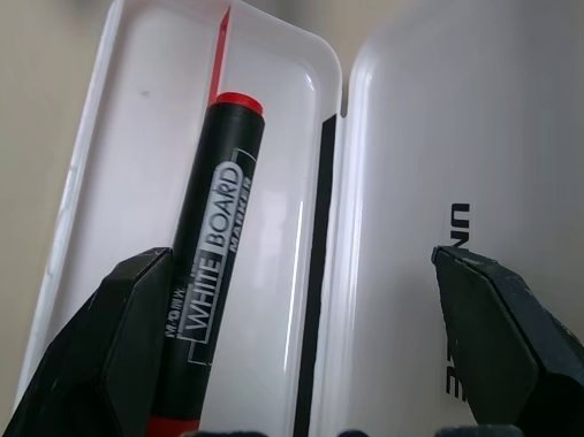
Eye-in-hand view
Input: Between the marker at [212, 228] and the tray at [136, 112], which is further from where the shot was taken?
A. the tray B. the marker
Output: A.
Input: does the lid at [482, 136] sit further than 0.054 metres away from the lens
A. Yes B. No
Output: A.
